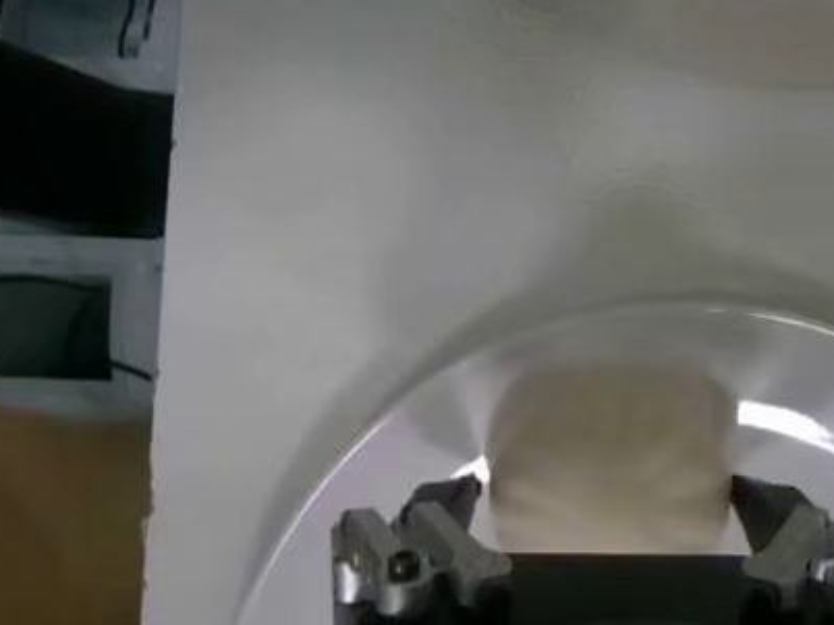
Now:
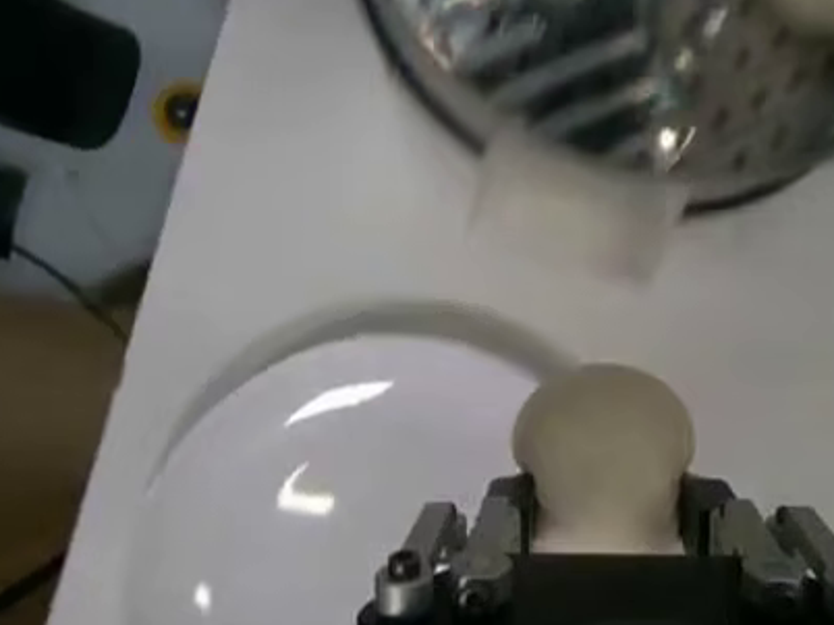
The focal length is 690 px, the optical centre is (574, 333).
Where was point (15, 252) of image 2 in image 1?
[115, 368]
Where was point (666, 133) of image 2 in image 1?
out of view
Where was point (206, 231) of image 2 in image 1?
[231, 234]
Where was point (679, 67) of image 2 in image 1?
out of view
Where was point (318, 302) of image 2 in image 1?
[429, 303]
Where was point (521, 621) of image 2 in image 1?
on the gripper
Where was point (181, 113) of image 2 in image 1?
hidden
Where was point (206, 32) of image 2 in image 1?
hidden
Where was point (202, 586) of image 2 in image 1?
out of view
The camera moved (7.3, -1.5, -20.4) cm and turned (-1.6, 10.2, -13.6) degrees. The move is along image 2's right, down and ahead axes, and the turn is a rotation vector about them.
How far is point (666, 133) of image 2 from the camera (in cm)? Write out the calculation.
In image 1: out of view, so can't triangulate
Depth by eye: about 34.2 cm
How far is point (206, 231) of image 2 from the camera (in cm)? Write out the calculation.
In image 1: (231, 234)
Lens distortion: small
With the camera's turn undone = (231, 234) rotated by (1.6, -10.2, 13.6) degrees = (100, 99)
Shift in y = 99 - 231 = -132 px
Pixels from centre = 99 - 333 = -234 px
Depth = (focal length * move down - pixels from centre * move ahead) / shift = (690 * (-1.5) - (-234) * (-20.4)) / (-132) = (-1035 - 4773.6) / (-132) = -5808.6 / (-132) = 44.0 cm
